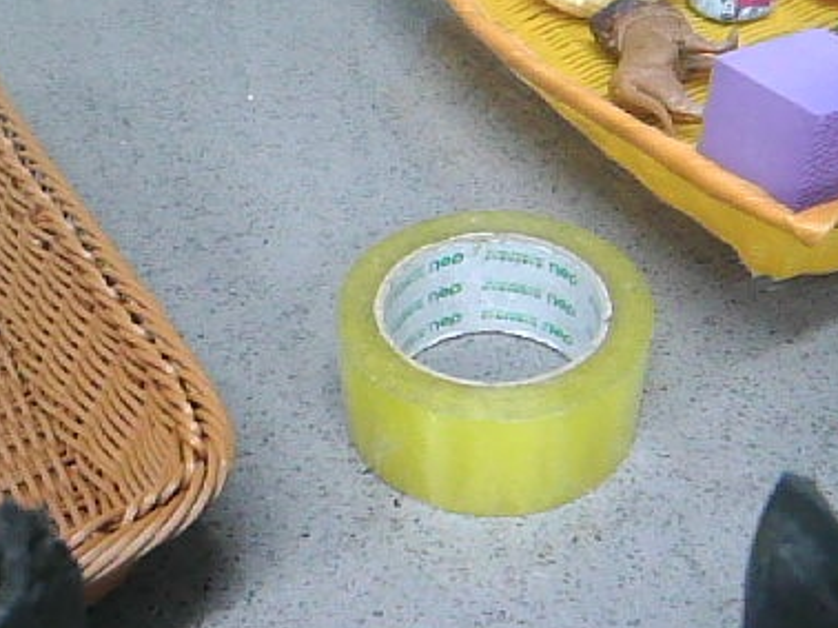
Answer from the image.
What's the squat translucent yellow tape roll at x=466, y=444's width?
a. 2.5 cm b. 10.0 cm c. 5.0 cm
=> b
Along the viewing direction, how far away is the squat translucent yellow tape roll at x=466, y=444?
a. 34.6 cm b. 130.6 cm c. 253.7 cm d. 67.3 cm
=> a
